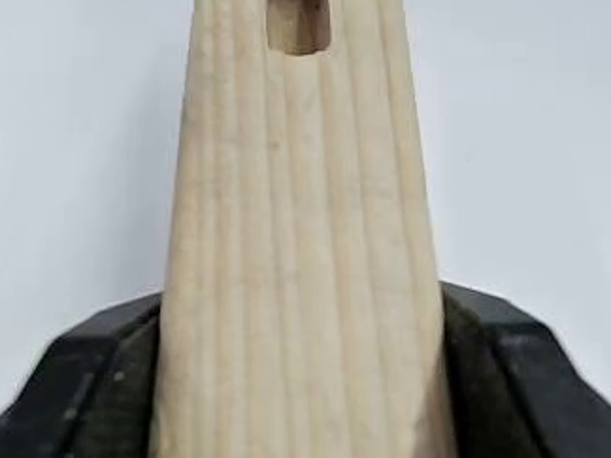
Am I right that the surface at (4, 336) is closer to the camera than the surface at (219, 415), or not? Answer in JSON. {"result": false}
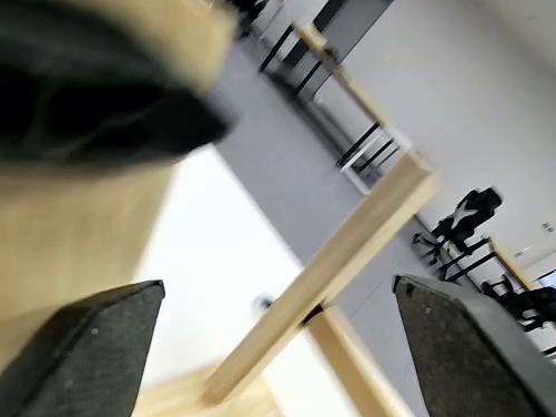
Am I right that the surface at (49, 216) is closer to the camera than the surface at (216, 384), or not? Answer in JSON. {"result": true}
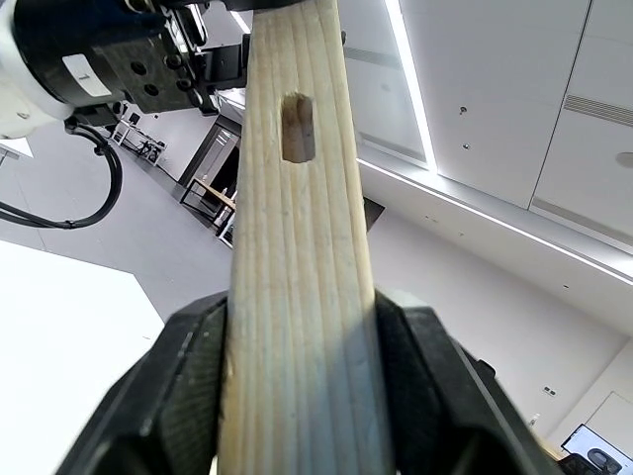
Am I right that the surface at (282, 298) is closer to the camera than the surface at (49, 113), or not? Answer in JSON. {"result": true}
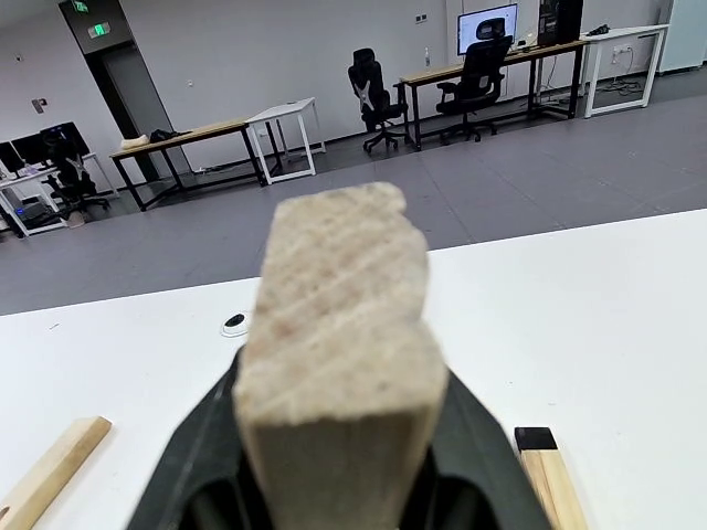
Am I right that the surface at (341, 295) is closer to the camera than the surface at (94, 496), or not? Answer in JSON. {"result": true}
